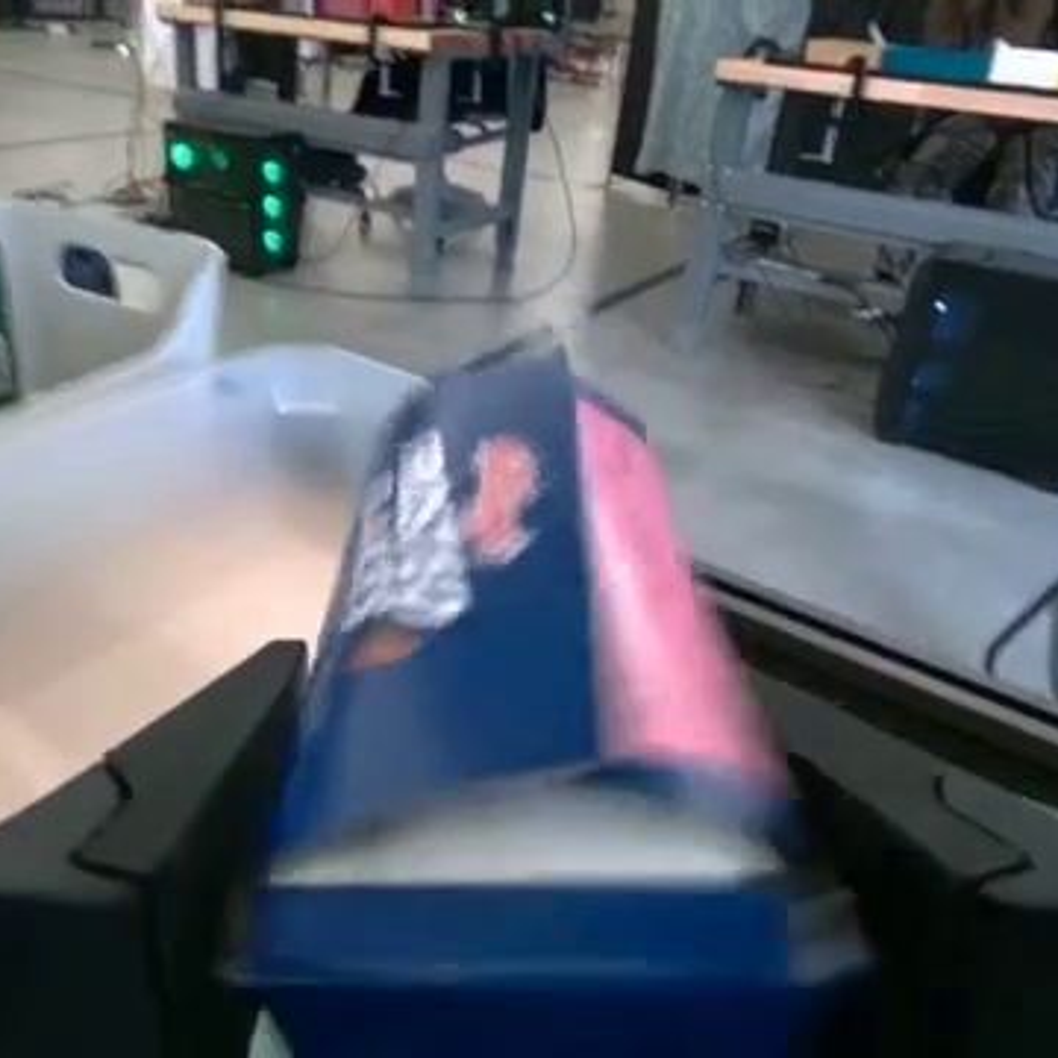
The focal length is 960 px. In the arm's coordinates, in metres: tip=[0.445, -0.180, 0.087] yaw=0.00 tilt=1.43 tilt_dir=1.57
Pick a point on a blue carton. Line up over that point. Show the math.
Blue carton: at (515, 659)
Spot straight below the gripper: (498, 684)
Offset right in the image ≈ -0.002 m
Offset up in the image ≈ -0.025 m, after correcting for the viewing angle (in raw pixels, the point is above the landing spot)
Image right, in the arm's axes = (cos(yaw), sin(yaw)) = (cos(0.00), sin(0.00)) = (1.000, 0.000)
Image up, in the arm's axes = (-sin(yaw), cos(yaw)) = (0.000, 1.000)
Move = offset right * image right + offset up * image up = -0.002 * (1.000, 0.000) + (-0.025) * (0.000, 1.000) = (-0.002, -0.025) m
New position = tip + move = (0.445, -0.180) + (-0.002, -0.025) = (0.443, -0.205) m
Length of the move = sqrt((-0.002)^2 + (-0.025)^2) = 0.025 m
Lined up before moving (within 0.02 m)? 0.025 >= 0.02, so no
